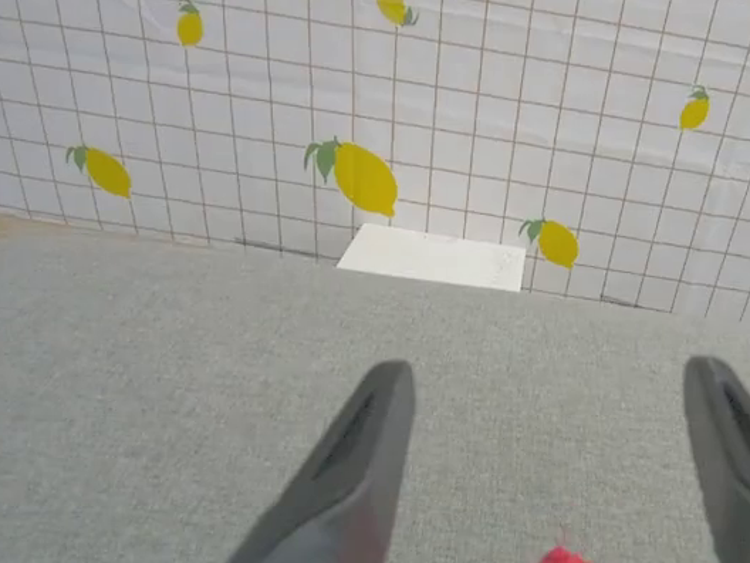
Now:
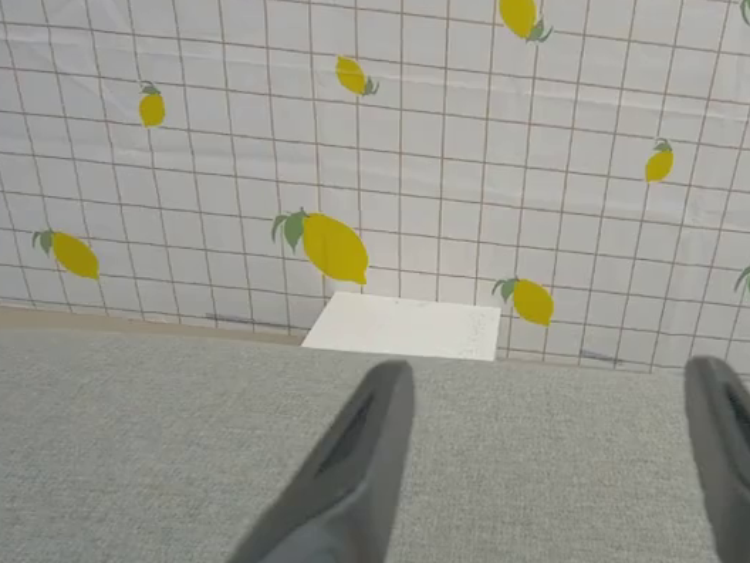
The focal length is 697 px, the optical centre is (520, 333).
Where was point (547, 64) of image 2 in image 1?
[589, 3]
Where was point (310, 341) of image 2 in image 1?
[338, 268]
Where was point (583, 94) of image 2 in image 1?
[624, 36]
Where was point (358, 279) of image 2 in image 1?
[387, 211]
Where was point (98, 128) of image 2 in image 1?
[135, 46]
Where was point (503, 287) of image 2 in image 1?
[530, 228]
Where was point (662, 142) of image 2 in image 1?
[699, 90]
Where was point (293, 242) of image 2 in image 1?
[324, 171]
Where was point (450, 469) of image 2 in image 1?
[506, 389]
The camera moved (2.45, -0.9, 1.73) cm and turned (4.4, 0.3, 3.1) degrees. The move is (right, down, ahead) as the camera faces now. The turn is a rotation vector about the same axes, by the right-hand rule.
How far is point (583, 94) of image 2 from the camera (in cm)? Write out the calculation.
Same point in image 1: (624, 36)
Lens distortion: small
Without the rotation = (624, 36) rotated by (-4.4, -0.3, -3.1) degrees = (603, 93)
Shift in x = 603 - 583 = 20 px
Pixels from centre = 603 - 520 = 83 px
Depth = (focal length * move right - pixels from centre * move ahead) / shift = (697 * 2.45 - 83 * 1.73) / 20 = (1707.65 - 143.59) / 20 = 1564.06 / 20 = 78.2 cm
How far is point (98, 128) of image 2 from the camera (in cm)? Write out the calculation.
Same point in image 1: (135, 46)
Lens distortion: small
Without the rotation = (135, 46) rotated by (-4.4, -0.3, -3.1) degrees = (127, 127)
Shift in x = 127 - 98 = 29 px
Pixels from centre = 127 - 520 = -393 px
Depth = (focal length * move right - pixels from centre * move ahead) / shift = (697 * 2.45 - (-393) * 1.73) / 29 = (1707.65 - (-679.89)) / 29 = 2387.54 / 29 = 82.3 cm
